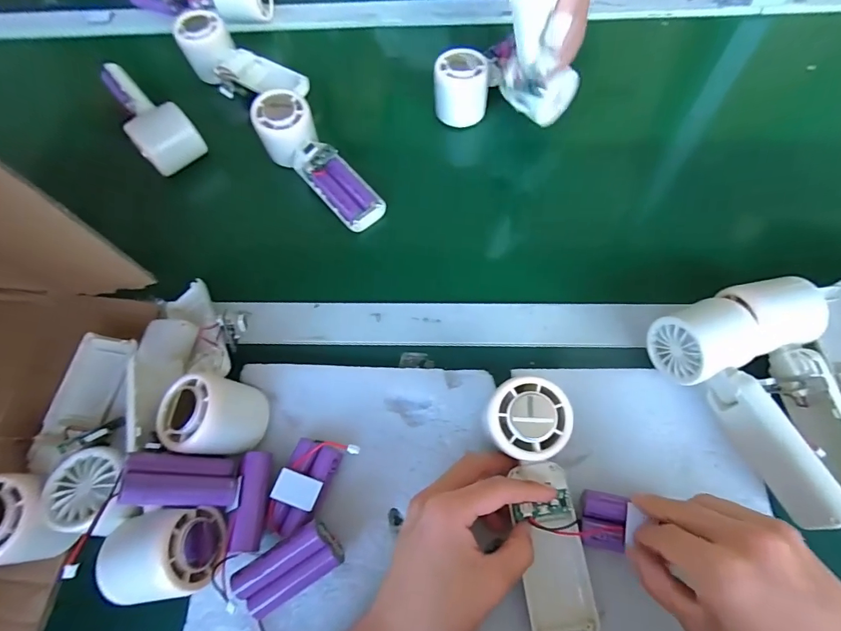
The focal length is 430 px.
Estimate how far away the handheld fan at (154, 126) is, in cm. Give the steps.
Edges: (107, 62), (187, 166)
True size ≈ 14.5 cm
Apparent size = sqrt((187 - 107)^2 + (166 - 62)^2) = 131 px
Distance from the camera = focal length * true size / apparent size = 430 * 14.5 / 131 = 47.6 cm
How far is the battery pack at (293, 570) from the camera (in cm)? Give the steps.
Edges: (234, 600), (329, 533)
True size ≈ 7.8 cm
Apparent size = sqrt((329 - 234)^2 + (600 - 533)^2) = 116 px
Distance from the camera = focal length * true size / apparent size = 430 * 7.8 / 116 = 28.9 cm
